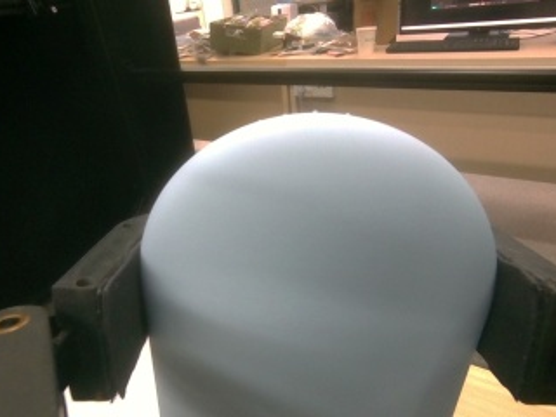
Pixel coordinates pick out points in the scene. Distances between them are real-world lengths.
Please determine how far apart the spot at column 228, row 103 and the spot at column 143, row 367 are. 1.57 m
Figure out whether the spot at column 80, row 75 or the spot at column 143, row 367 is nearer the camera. the spot at column 143, row 367
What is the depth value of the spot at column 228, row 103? 1.84 m
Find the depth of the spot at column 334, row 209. 0.07 m
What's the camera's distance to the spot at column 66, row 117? 1.22 m
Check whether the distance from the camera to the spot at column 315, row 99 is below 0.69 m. no
